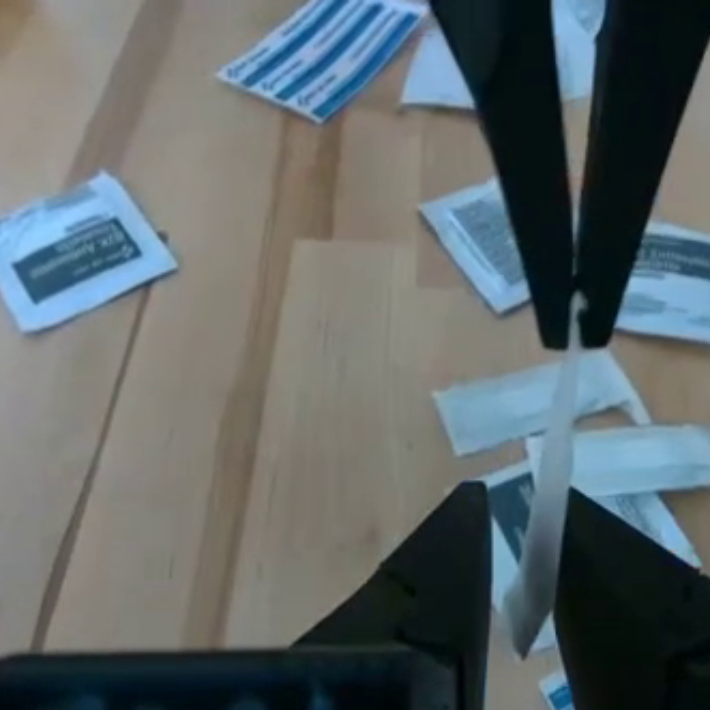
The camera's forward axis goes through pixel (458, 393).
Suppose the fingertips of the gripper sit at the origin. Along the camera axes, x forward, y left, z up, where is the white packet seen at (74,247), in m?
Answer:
[0.123, 0.140, 0.068]
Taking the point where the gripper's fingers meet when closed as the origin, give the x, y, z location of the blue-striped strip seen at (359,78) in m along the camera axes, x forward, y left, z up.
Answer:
[0.184, 0.053, 0.152]
